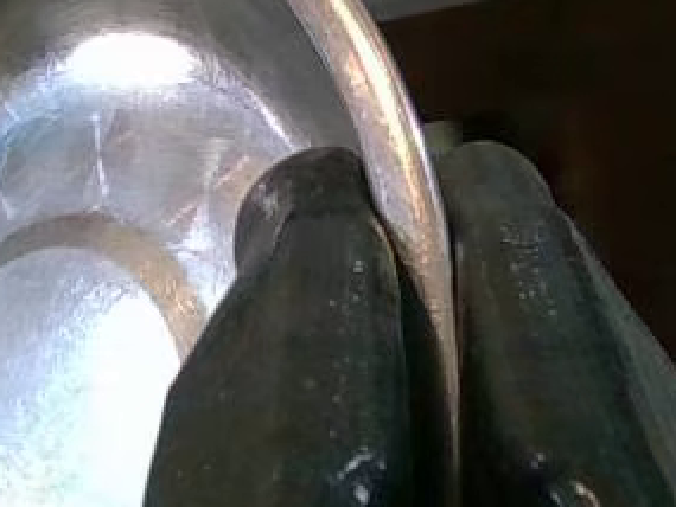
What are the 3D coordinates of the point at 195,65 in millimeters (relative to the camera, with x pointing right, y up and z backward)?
(-22, 29, -142)

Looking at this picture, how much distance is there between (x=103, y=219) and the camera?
0.490ft

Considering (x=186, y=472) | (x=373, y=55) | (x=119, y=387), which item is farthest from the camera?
(x=119, y=387)

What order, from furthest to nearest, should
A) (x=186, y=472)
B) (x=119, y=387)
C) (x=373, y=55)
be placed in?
(x=119, y=387) → (x=373, y=55) → (x=186, y=472)

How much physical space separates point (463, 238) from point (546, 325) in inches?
0.53

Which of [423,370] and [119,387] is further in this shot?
[119,387]

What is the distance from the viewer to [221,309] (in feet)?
0.239

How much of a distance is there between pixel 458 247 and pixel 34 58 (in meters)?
0.109

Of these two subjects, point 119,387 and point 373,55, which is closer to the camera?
point 373,55

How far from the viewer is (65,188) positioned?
6.15 inches

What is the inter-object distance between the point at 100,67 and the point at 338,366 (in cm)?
10.5

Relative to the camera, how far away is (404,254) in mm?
79

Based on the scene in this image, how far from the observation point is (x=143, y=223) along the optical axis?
0.144 meters

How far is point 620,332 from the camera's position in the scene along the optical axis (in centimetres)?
6.8

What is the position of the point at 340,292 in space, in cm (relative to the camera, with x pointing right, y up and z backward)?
(0.0, -0.3, -7.0)

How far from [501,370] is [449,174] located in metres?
0.026

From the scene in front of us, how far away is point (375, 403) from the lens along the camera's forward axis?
0.064 metres

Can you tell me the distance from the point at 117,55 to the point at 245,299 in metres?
0.093

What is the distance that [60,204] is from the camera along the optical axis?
0.156 metres

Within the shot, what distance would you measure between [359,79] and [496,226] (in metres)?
0.019

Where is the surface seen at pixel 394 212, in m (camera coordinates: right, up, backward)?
(0.005, 0.004, -0.080)

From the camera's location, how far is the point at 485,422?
0.066 m
